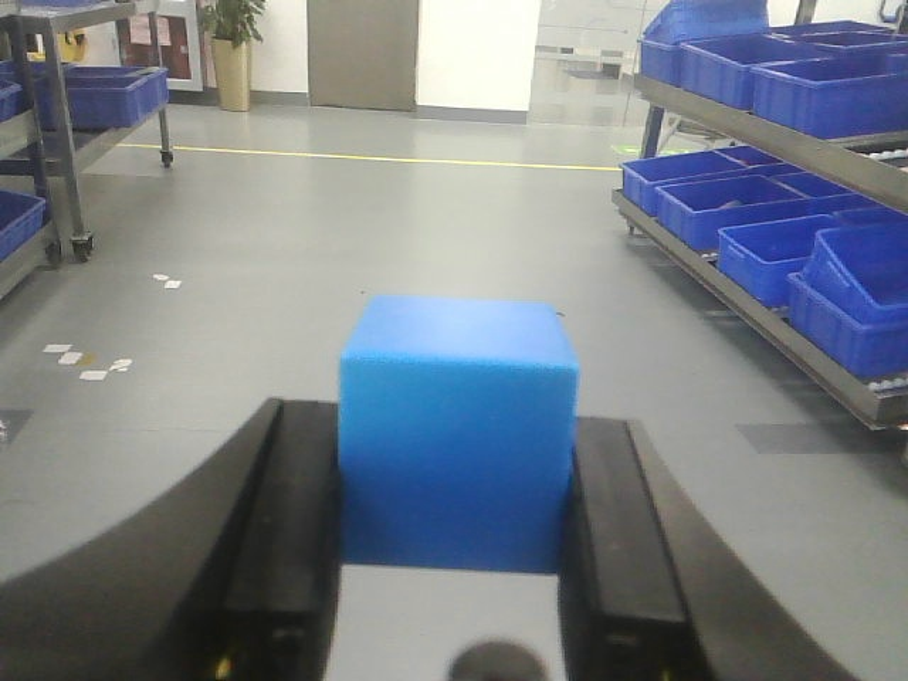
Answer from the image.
Input: Could you tell me the width of the blue block at column 458, row 389?
Output: About 0.033 m
